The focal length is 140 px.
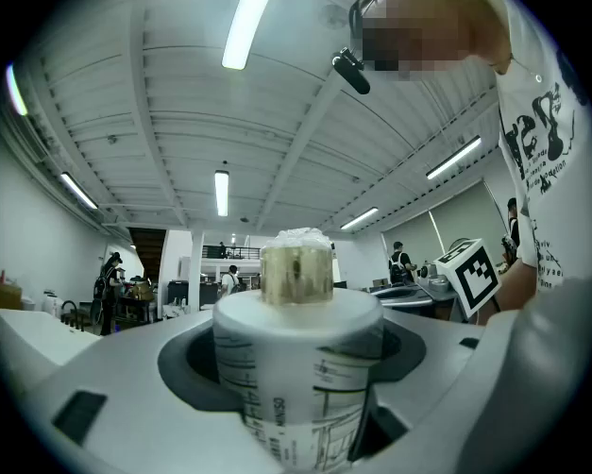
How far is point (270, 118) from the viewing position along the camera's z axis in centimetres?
147.2

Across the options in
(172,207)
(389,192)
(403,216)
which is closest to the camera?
(172,207)

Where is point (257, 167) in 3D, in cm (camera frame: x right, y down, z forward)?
(-65.9, -118.3, 224.2)

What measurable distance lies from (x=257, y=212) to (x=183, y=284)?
9.110ft

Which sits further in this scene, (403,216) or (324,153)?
(403,216)

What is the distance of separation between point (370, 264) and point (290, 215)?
3904mm

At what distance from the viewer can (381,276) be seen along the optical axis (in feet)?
16.198

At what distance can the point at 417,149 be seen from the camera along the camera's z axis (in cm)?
190.4

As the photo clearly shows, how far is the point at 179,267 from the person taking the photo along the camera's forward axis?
4.098 meters

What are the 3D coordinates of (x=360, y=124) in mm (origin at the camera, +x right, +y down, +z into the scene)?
(899, -1587, 1588)

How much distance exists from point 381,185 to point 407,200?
1.709 m

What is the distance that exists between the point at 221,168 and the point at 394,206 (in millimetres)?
4866

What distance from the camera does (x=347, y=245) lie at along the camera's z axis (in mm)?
6425

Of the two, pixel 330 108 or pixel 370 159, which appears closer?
pixel 330 108

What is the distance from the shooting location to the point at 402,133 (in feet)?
5.406

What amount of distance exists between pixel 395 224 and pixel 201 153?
5.790m

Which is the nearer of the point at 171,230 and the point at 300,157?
the point at 300,157

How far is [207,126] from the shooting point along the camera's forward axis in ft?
4.570

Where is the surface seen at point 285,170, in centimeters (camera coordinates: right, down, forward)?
(-16.6, -106.4, 214.7)

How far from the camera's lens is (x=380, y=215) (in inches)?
183.03

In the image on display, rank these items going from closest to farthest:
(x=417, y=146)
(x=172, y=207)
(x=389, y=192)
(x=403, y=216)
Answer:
(x=417, y=146), (x=172, y=207), (x=389, y=192), (x=403, y=216)

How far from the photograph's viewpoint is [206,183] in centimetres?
237.5

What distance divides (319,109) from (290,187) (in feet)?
5.514
